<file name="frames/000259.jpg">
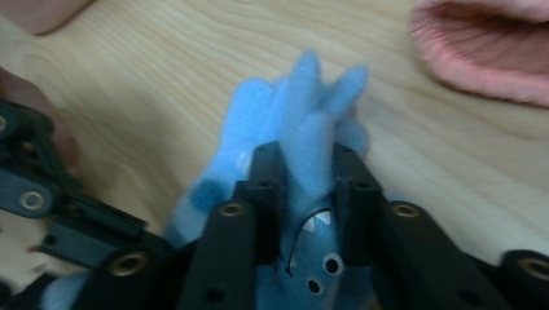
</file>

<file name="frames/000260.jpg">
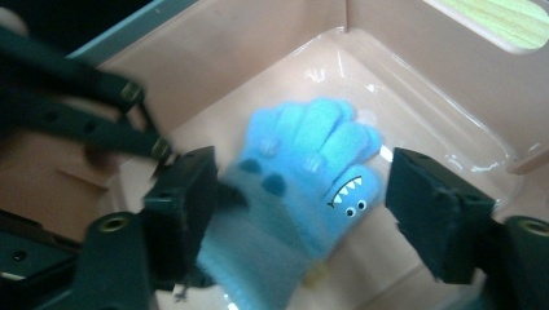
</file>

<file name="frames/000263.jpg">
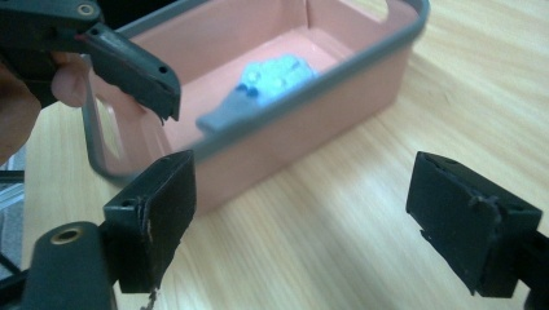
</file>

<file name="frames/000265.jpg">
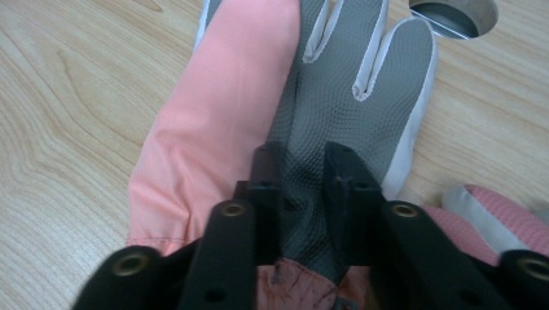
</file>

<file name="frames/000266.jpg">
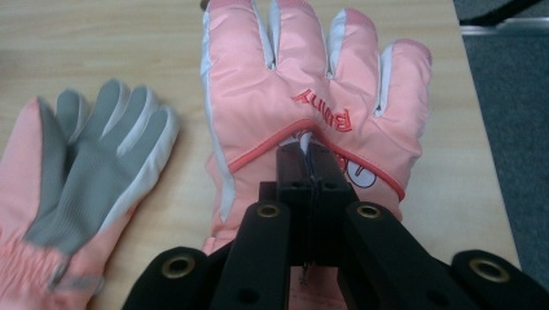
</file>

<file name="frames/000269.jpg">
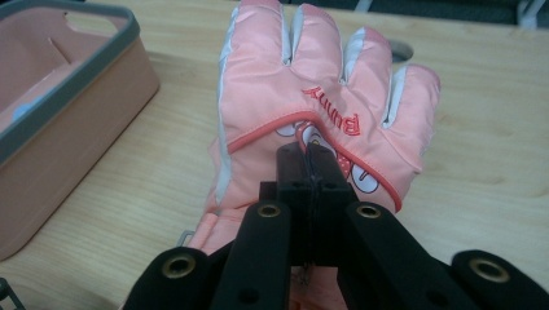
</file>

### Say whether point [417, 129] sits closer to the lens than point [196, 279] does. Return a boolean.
False

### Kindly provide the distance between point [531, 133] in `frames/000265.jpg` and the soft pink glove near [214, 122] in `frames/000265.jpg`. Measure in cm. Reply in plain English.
~14.6 cm

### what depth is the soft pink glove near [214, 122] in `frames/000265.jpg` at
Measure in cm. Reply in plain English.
The depth is 10.3 cm.

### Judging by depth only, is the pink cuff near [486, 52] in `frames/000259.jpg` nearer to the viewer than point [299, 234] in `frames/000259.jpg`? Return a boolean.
False

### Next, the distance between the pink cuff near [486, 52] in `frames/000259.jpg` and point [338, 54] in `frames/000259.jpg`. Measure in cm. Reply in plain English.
Around 6.0 cm, point to point.

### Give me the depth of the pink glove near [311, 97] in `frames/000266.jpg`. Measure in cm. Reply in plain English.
Looks like 11.6 cm.

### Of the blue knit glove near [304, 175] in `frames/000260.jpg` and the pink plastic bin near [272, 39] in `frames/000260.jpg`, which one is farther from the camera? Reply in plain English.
The pink plastic bin is more distant.

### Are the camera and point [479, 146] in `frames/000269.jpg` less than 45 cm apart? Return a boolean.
True

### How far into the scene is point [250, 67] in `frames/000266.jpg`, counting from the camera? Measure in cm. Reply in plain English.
The camera is 12.2 cm from point [250, 67] in `frames/000266.jpg`.

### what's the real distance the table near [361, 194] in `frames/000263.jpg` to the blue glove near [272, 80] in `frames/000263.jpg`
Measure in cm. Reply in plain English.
Around 13.8 cm, point to point.

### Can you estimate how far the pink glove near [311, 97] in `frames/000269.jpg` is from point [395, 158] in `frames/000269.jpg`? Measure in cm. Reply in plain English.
roughly 4.6 cm

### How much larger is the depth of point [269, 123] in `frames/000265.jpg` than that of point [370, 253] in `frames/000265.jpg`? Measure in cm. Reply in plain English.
4.0 cm farther.

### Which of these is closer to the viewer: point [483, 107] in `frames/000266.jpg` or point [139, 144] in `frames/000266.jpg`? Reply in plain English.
Closer: point [139, 144] in `frames/000266.jpg`

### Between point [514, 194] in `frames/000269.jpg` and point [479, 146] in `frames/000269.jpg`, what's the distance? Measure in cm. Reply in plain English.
It's about 5.1 cm.

